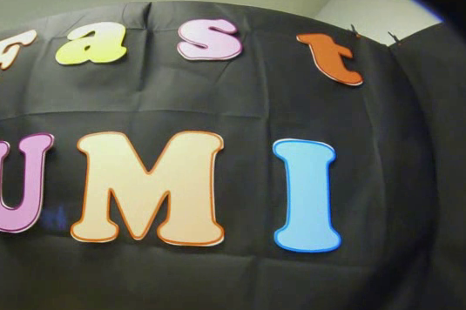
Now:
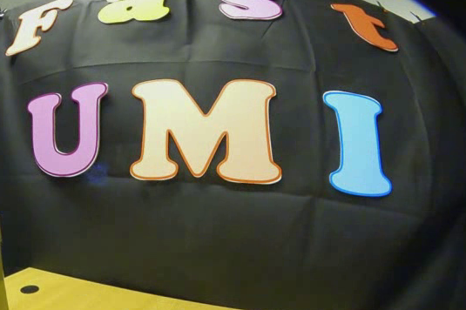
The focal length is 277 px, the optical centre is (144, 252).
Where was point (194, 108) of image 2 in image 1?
[138, 165]
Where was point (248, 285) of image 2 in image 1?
out of view
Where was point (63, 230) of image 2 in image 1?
[8, 284]
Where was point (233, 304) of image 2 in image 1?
out of view
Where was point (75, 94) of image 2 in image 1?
[22, 145]
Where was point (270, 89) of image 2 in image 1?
[217, 141]
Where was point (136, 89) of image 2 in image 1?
[81, 142]
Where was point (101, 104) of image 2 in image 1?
[46, 157]
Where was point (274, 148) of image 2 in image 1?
[218, 207]
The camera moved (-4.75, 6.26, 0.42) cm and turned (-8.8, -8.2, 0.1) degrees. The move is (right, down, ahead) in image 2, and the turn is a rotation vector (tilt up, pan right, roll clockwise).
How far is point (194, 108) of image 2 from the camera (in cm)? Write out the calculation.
In image 1: (138, 165)
Lens distortion: too large to triangulate
Depth ≈ 55.1 cm
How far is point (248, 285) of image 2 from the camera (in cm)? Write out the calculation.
In image 1: out of view, so can't triangulate
Depth ≈ 64.1 cm
